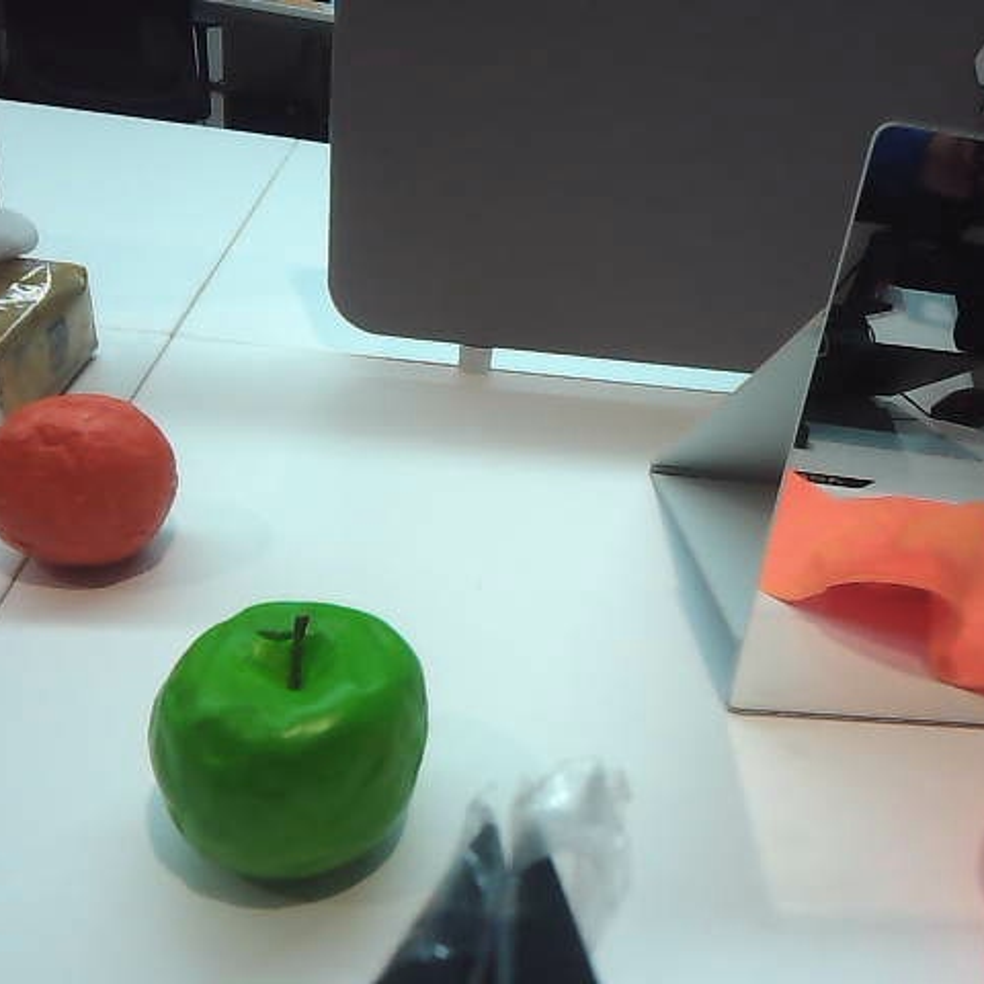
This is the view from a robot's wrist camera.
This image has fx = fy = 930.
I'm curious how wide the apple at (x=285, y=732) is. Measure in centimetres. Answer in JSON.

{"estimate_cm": 7.7}

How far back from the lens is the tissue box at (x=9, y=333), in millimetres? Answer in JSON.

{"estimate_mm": 463}

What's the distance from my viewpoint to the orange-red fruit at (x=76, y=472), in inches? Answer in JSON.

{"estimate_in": 14.4}

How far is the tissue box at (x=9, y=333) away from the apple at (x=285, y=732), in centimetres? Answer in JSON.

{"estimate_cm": 32.7}

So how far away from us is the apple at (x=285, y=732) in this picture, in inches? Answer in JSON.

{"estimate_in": 10.0}

